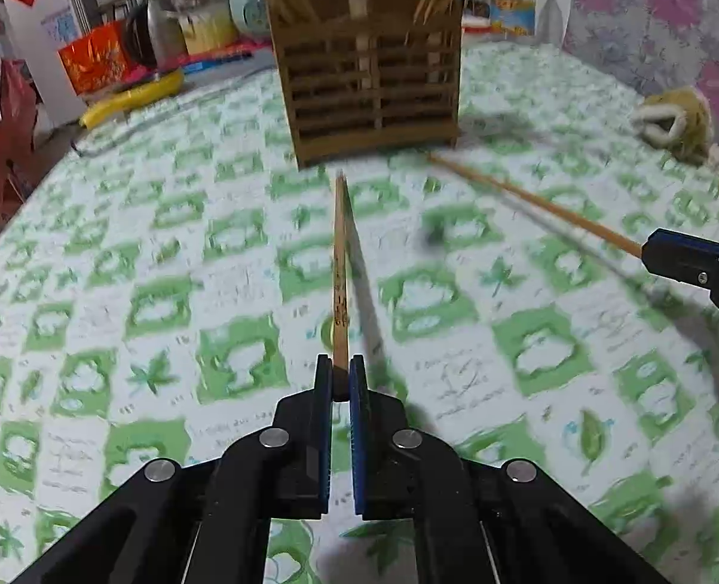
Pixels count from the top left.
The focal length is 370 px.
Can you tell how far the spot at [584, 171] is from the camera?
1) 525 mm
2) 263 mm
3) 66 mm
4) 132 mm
2)
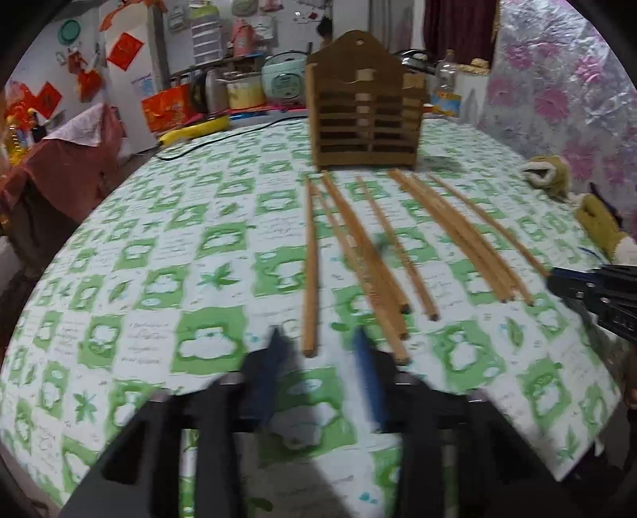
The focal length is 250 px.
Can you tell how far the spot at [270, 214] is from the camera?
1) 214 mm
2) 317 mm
1)
